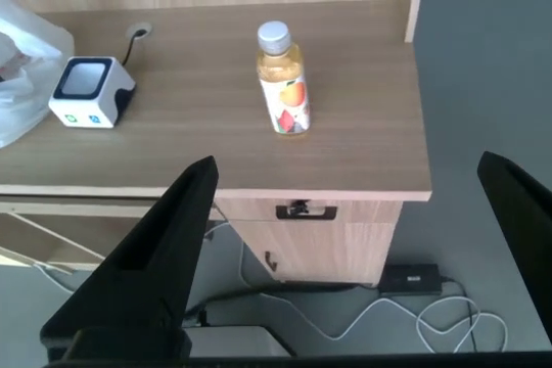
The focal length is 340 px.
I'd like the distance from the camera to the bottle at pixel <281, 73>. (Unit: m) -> Close to 0.443 m.
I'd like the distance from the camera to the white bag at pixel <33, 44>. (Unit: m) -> Close to 0.622 m.
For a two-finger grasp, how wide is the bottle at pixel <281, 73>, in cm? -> roughly 6.0 cm
